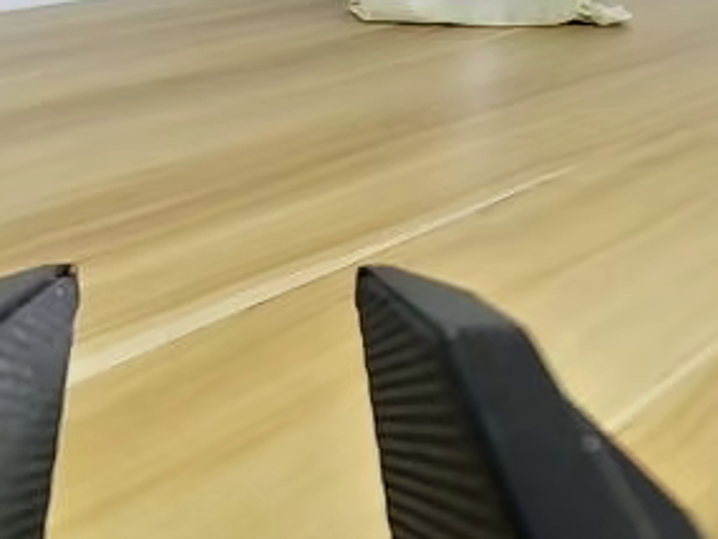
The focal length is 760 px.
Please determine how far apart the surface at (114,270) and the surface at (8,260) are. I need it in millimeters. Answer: 47 millimeters
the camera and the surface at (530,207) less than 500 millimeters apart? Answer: yes
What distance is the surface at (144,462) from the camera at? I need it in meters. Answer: 0.229 meters
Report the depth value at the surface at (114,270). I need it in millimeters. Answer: 308 millimeters
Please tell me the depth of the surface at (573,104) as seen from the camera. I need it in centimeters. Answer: 49.9 centimeters
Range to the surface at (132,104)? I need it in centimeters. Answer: 45.7 centimeters
